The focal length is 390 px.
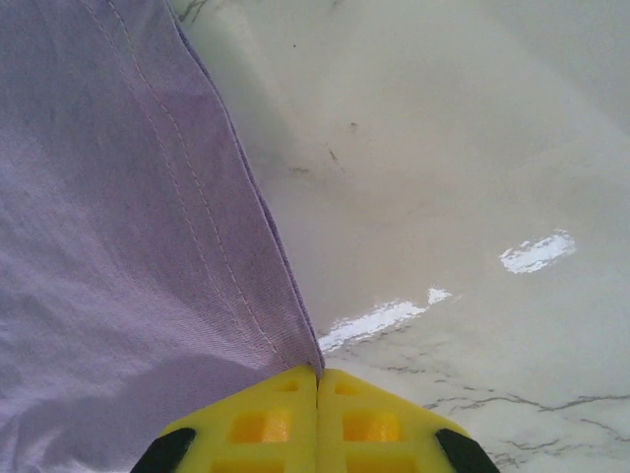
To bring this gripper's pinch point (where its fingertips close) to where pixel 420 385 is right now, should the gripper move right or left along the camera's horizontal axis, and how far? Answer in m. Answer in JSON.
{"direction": "right", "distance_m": 0.034}

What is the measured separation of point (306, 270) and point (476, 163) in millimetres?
58

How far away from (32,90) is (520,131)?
145 mm

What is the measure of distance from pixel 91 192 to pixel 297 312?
8.2 cm

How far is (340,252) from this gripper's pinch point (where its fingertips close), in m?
0.041

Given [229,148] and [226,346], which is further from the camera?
[226,346]

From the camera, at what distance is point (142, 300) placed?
0.460 feet

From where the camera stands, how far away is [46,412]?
0.171 m

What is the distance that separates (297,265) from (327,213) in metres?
0.020

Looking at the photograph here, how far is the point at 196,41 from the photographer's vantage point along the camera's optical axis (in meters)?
0.106

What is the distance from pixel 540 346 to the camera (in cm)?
11.4

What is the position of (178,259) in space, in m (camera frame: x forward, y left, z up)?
(0.133, 0.047, -0.007)

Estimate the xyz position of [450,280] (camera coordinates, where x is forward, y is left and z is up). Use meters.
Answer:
(0.113, -0.040, -0.012)

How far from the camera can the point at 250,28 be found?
10.2cm

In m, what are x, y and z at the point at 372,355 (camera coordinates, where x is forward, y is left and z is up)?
(0.127, -0.019, -0.038)

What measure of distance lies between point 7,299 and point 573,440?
0.211m

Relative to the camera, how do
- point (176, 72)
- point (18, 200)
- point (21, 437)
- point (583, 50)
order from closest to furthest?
point (583, 50)
point (176, 72)
point (18, 200)
point (21, 437)

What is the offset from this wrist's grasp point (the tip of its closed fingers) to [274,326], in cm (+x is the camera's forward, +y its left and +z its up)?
(3.6, 1.4, 0.7)

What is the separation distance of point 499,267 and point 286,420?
0.243 ft

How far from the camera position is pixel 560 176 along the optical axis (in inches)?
3.88

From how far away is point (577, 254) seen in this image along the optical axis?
104 millimetres

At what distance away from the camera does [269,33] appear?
10.1 centimetres

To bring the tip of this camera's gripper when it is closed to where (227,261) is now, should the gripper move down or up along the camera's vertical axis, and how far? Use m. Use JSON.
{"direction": "up", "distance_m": 0.029}

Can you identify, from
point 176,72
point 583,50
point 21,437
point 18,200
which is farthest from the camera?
point 21,437

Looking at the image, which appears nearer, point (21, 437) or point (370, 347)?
point (370, 347)

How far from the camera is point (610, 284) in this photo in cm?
10.5

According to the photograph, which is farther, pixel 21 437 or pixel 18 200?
pixel 21 437
